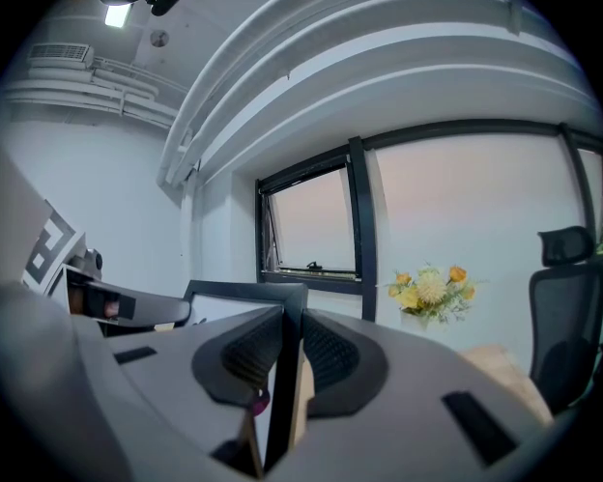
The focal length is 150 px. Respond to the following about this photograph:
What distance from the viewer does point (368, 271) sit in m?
0.732

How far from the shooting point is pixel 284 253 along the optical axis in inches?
52.73

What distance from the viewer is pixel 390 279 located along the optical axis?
0.741m

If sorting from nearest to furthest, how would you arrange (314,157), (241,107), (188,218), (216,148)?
(241,107) → (314,157) → (216,148) → (188,218)

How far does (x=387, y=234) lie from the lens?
2.513 feet

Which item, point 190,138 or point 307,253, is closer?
point 307,253

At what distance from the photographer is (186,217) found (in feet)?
4.159

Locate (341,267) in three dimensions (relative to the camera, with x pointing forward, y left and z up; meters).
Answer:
(1.029, -0.290, -0.189)

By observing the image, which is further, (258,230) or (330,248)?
(258,230)

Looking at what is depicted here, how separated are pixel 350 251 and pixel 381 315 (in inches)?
17.70

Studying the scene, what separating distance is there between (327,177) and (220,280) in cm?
121.6

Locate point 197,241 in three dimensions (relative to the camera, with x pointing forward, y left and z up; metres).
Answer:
(1.457, 1.186, -0.003)

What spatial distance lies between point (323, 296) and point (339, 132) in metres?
1.050

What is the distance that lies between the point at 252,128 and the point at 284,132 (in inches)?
11.79

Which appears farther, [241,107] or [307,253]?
[307,253]

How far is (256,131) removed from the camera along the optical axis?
0.891 meters

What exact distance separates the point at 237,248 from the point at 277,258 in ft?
1.329

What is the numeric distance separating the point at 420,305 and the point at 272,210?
1296 millimetres

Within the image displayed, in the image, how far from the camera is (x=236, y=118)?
34.80 inches

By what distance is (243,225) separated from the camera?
1160 millimetres

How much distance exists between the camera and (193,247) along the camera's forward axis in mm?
1403

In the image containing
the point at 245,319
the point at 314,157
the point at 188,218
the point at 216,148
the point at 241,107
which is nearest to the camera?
the point at 245,319

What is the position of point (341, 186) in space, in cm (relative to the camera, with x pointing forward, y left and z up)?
(96.7, -28.1, 37.8)
